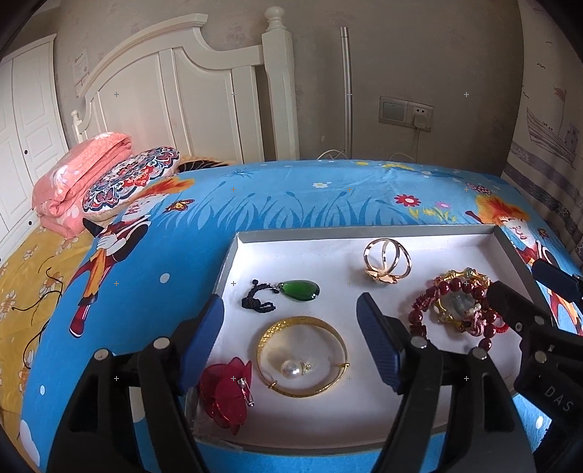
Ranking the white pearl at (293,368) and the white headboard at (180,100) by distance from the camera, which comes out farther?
the white headboard

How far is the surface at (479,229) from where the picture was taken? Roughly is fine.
19 cm

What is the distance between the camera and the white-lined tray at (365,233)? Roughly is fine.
20 cm

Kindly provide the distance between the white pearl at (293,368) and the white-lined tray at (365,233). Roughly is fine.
13 cm

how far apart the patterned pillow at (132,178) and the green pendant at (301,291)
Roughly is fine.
59 cm

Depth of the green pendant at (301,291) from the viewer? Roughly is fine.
18 cm

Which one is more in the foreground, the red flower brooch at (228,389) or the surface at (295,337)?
the red flower brooch at (228,389)

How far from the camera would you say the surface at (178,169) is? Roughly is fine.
71 cm

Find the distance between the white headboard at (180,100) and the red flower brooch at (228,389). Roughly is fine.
93 cm

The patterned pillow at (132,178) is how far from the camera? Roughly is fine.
50 cm

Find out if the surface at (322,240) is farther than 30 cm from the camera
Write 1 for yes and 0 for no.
0

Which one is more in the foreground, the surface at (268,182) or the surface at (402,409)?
the surface at (402,409)

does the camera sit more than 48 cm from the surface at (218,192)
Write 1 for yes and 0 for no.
0

